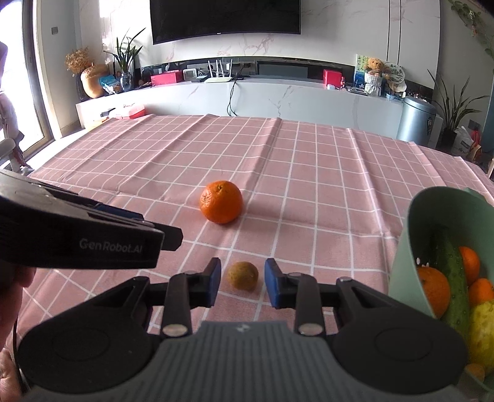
Before the grasp: does the small brown round fruit fit within a 6 cm grip aperture?
Yes.
Which of the white counter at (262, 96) and the small brown round fruit is at the front, depth-wise?
The small brown round fruit.
